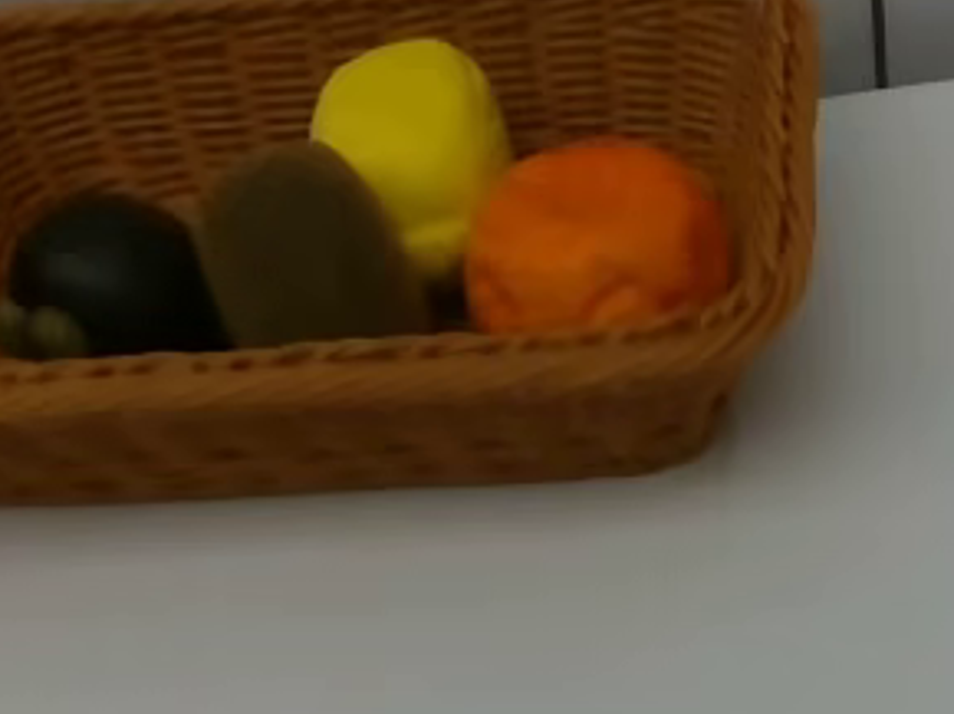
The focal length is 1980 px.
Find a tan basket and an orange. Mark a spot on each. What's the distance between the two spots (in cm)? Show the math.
Tan basket: at (11, 110), depth ≈ 64.5 cm
Orange: at (603, 228), depth ≈ 51.7 cm
Offset in the image plane ≈ 20.7 cm
Depth offset = 64.5 - 51.7 = 12.8 cm
Total distance = sqrt(offset in the image plane^2 + depth offset^2) = sqrt(20.7^2 + 12.8^2) = 24.3 cm
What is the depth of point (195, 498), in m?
0.556
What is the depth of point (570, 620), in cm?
51.1
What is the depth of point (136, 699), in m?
0.512
